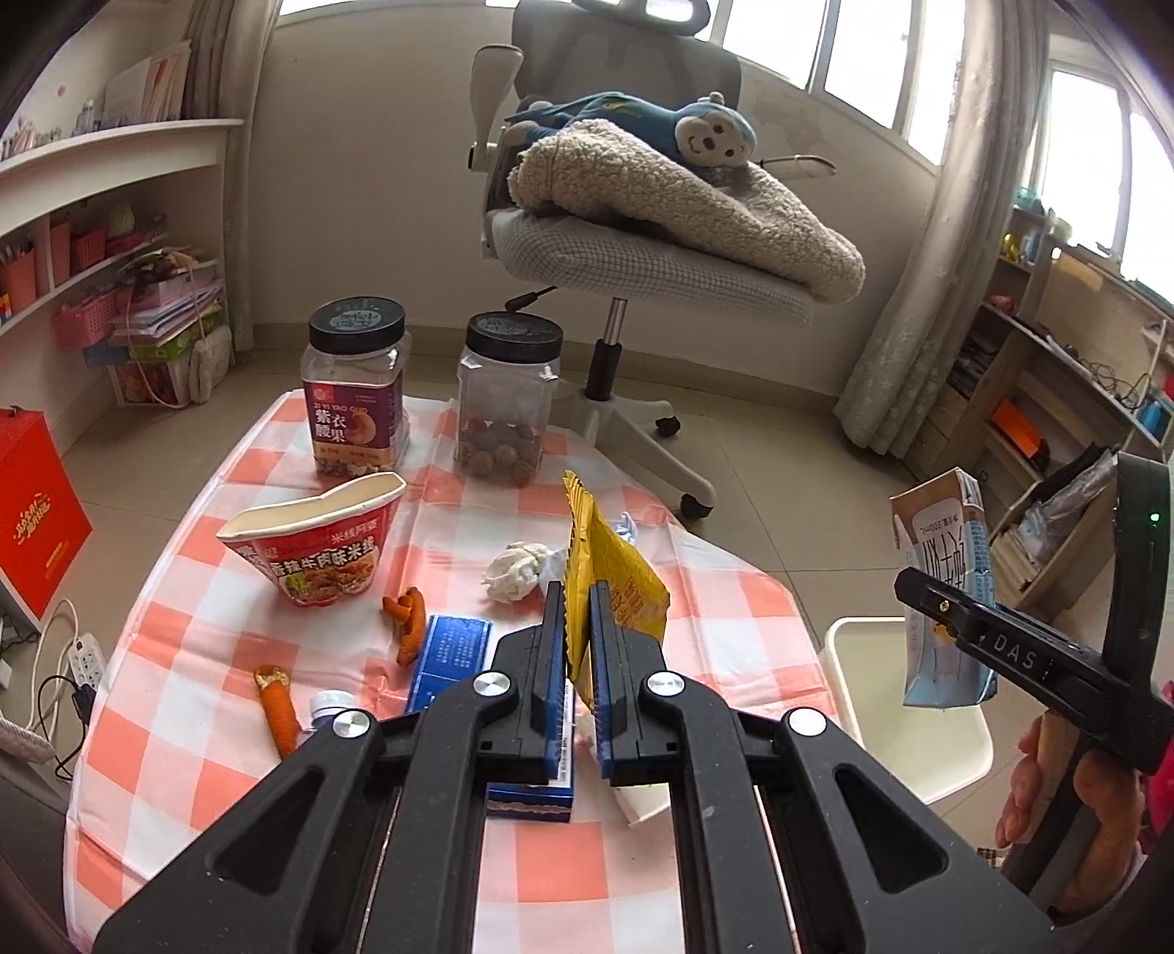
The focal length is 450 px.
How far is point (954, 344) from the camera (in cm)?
104.6
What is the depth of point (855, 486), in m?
1.181
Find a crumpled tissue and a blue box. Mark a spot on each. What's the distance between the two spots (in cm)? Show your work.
Crumpled tissue: at (518, 571), depth: about 34.8 cm
Blue box: at (456, 654), depth: about 25.5 cm
Gap in the image plane: about 4.5 cm
Depth gap = 34.8 - 25.5 = 9.3 cm
Straight-line distance = sqrt(gap in the image plane^2 + depth gap^2) = sqrt(4.5^2 + 9.3^2) = 10.3 cm
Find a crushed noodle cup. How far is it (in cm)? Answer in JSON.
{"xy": [316, 547], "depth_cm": 27.9}
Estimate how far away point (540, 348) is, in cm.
39.6
